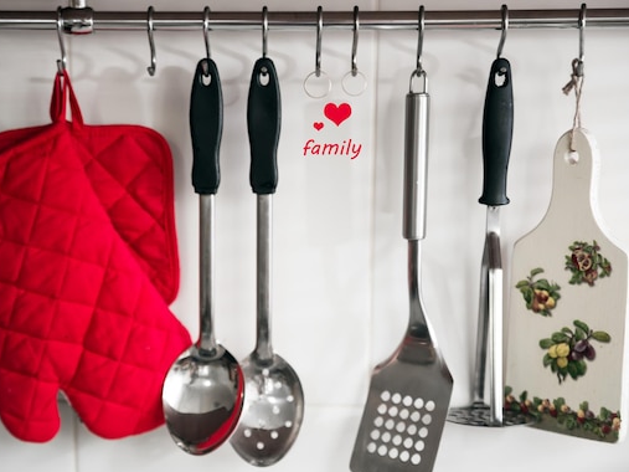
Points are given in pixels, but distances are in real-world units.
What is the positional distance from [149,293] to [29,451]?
0.25m

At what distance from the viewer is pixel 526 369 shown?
774 millimetres

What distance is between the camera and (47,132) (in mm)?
741

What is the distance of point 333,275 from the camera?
2.62ft

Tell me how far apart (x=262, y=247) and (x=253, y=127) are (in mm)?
115

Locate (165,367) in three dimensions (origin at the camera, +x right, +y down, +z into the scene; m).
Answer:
(-0.15, 0.13, 0.76)

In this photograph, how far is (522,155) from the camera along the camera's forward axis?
0.78 m

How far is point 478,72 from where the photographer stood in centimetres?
77

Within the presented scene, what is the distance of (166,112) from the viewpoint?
30.7 inches

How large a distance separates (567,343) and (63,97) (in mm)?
548

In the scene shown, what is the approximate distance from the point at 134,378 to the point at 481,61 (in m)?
0.46

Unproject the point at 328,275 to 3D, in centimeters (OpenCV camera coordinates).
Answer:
(1, 4, 80)

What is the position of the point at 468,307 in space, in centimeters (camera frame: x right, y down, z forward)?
(16, 7, 80)

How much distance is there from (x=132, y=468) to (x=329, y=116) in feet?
1.42

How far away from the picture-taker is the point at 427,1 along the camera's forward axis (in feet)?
2.50

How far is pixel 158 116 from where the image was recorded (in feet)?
2.56

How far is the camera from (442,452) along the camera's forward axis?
0.82m

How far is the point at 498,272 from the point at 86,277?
40 centimetres
